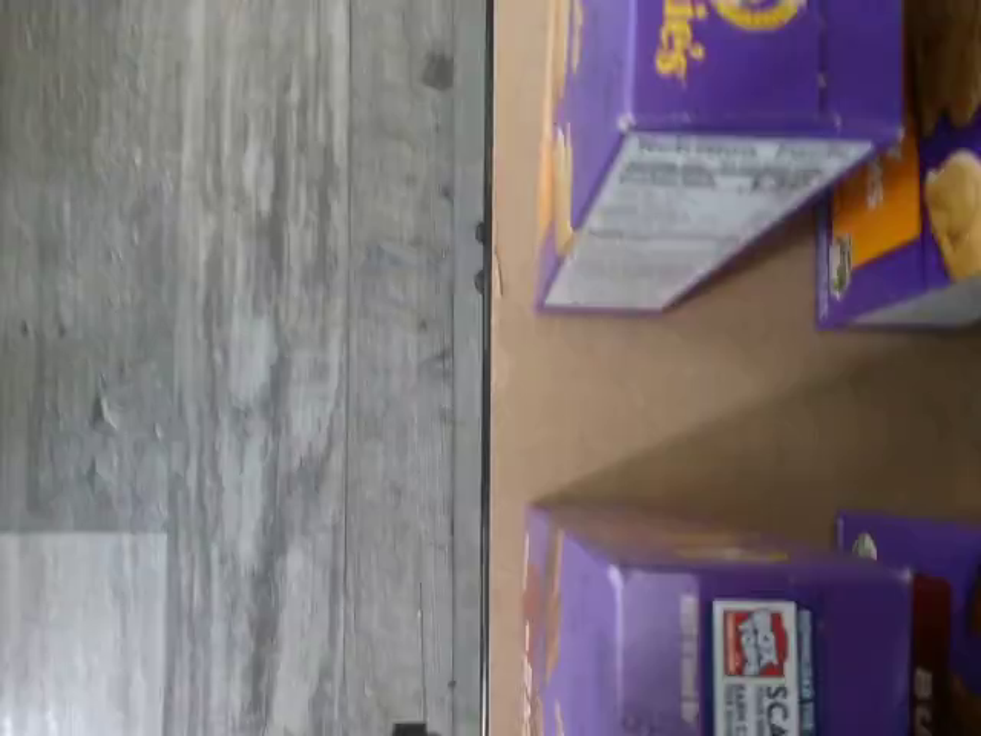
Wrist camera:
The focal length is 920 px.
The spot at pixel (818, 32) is 200 mm above the table.
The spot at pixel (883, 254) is 60 mm above the table.
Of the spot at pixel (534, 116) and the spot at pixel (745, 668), the spot at pixel (534, 116) is lower.
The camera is 344 mm above the table.
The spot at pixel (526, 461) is 0 mm above the table.
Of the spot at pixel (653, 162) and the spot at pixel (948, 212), the spot at pixel (653, 162) is higher.
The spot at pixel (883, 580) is 201 mm above the table.
